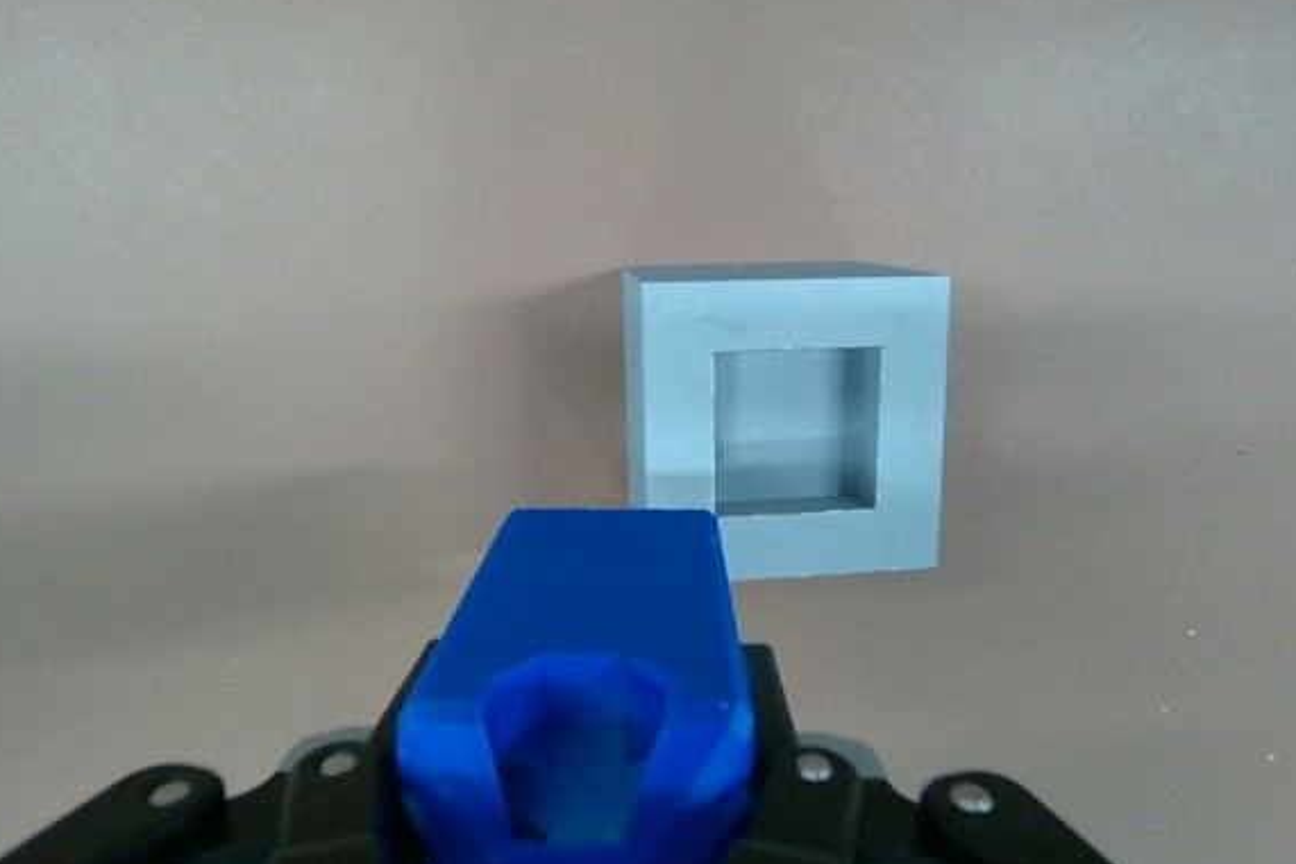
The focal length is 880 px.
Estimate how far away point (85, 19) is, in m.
0.28
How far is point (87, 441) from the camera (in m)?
0.30
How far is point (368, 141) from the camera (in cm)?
30.0
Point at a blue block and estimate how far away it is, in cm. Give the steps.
Pixel: (573, 747)
Edge pixels: (400, 710), (752, 710)
Span in the image = 752 - 400 = 352 px
True span ≈ 4.6 cm
Depth = focal length × true span / span in the image = 880 × 4.6 / 352 = 11.5 cm
